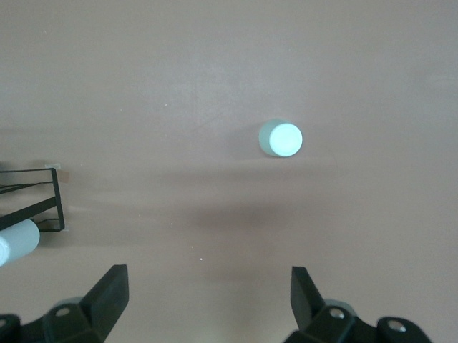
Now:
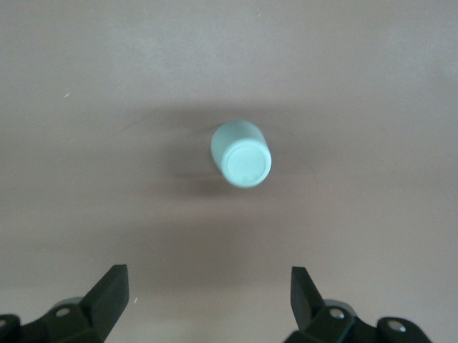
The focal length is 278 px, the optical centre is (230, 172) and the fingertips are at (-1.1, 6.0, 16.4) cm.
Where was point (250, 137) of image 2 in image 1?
[287, 123]
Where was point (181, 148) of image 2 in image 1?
[238, 139]
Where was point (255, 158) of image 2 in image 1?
[291, 135]
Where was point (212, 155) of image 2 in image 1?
[259, 142]
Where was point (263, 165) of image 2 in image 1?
[297, 140]
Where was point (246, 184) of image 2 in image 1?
[285, 154]
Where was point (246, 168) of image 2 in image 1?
[285, 142]
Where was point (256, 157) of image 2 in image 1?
[292, 134]
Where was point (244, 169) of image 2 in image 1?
[283, 143]
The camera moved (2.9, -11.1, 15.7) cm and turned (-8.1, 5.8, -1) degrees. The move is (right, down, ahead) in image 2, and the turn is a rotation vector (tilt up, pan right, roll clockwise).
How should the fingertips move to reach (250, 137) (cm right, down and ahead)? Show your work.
Same point in image 1: (287, 123)
Lens distortion: small
Corrected for the turn = (287, 123) rotated by (8.1, -5.8, 1) degrees = (261, 83)
Disparity in y = 83 - 137 = -54 px
Pixels from centre = 83 - 172 = -89 px
Depth = (focal length * move down - pixels from centre * move ahead) / disparity = (278 * (-11.1) - (-89) * 15.7) / (-54) = (-3085.8 - (-1397.3)) / (-54) = -1688.5 / (-54) = 31.3 cm
Right of the camera = (x - centre x) * depth / focal length = (250 - 230) * 31.3 / 278 = 2.3 cm
Down from the camera = (y - centre y) * depth / focal length = (137 - 172) * 31.3 / 278 = -3.9 cm
From the fingertips = (right, down, depth) - fingertips = (2.3, -3.9, 31.3) - (-1.1, 6.0, 16.4) = (3.4, -9.9, 14.9) cm
Between the fingers? no
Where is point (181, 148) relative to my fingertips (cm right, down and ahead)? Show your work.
Same point in image 1: (238, 139)
Lens distortion: small
Corrected for the turn = (238, 139) rotated by (8.1, -5.8, 1) degrees = (211, 98)
Disparity in y = 98 - 148 = -50 px
Pixels from centre = 98 - 172 = -74 px
Depth = (focal length * move down - pixels from centre * move ahead) / disparity = (278 * (-11.1) - (-74) * 15.7) / (-50) = (-3085.8 - (-1161.8)) / (-50) = -1924 / (-50) = 38.5 cm
Right of the camera = (x - centre x) * depth / focal length = (181 - 230) * 38.5 / 278 = -6.8 cm
Down from the camera = (y - centre y) * depth / focal length = (148 - 172) * 38.5 / 278 = -3.3 cm
From the fingertips = (right, down, depth) - fingertips = (-6.8, -3.3, 38.5) - (-1.1, 6.0, 16.4) = (-5.7, -9.3, 22.1) cm
Between the fingers? no
